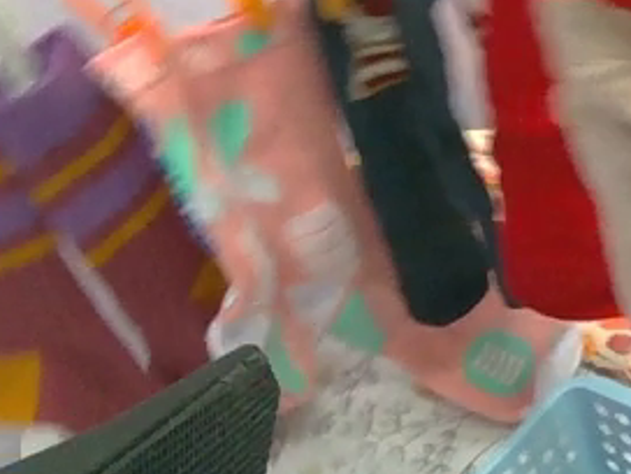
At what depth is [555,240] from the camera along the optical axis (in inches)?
19.81

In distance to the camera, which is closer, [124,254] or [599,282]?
[599,282]

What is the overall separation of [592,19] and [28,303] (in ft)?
1.36

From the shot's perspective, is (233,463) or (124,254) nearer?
(233,463)

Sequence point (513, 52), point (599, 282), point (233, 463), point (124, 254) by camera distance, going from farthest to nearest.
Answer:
point (124, 254)
point (599, 282)
point (513, 52)
point (233, 463)

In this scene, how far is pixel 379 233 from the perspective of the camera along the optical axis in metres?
0.67

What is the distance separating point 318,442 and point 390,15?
1.003 ft

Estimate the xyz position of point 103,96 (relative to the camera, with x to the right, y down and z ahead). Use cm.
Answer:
(-10.8, -7.5, 57.9)

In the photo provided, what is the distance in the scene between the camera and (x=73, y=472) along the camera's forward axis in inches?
4.14

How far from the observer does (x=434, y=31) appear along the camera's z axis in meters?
0.54

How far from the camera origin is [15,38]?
554mm

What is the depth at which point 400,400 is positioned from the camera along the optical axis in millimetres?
711

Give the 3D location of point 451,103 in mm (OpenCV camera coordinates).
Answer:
(77, -76, 568)

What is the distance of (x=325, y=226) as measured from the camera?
0.65 meters

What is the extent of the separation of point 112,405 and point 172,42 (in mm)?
224

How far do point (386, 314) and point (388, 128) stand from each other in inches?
6.00

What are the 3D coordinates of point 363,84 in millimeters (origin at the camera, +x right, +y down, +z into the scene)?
(29, -87, 585)

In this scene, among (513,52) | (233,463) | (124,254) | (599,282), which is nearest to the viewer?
(233,463)

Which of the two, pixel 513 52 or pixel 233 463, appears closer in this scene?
pixel 233 463

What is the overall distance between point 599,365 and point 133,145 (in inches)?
12.56

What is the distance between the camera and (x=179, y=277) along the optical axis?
2.119ft

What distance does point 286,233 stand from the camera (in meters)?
0.65

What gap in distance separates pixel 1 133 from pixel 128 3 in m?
0.09
